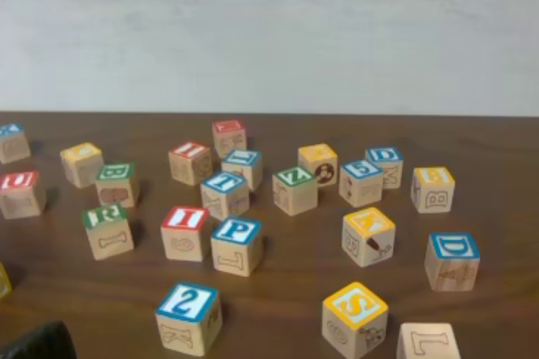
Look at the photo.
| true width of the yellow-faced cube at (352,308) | 0.040 meters. |
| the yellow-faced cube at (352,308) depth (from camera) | 0.282 meters. |
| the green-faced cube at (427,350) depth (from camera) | 0.259 meters. |
